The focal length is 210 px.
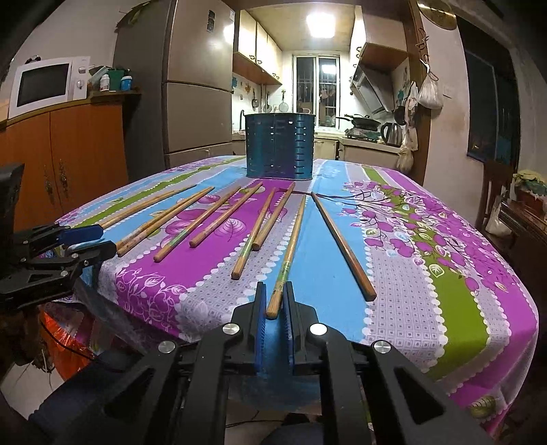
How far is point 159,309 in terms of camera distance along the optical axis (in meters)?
0.13

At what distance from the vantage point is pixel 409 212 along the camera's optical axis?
272 millimetres

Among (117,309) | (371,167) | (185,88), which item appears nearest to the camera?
(117,309)

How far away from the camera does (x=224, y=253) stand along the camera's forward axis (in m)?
0.18

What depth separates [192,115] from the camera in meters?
0.88

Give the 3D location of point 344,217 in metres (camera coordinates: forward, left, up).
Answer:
(0.248, -0.088, 0.020)

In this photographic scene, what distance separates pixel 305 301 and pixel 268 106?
362.0 cm

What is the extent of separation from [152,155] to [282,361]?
1.07 m

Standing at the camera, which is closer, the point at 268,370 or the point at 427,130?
the point at 268,370

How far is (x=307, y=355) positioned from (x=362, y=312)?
2.55 inches

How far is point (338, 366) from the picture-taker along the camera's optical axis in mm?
55

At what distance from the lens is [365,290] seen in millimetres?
129

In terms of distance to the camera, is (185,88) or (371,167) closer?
(371,167)

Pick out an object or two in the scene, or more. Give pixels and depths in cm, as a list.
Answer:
- counter [373, 146]: 137.0 cm

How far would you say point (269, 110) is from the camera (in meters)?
3.08

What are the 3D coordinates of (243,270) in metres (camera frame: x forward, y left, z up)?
(0.157, 0.022, -0.028)

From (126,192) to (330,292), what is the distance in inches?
18.56

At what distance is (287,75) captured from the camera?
275.4 centimetres
